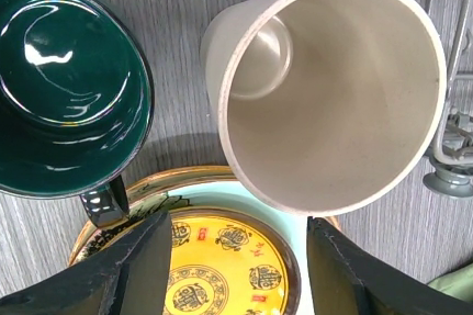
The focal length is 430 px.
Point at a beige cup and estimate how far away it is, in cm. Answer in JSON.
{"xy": [326, 83], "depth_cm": 23.8}
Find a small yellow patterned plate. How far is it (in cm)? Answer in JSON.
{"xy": [231, 301], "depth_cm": 30.6}
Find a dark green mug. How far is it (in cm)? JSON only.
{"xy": [29, 81], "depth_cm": 23.1}
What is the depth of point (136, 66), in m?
0.178
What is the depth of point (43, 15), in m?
0.219
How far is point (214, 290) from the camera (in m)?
0.299
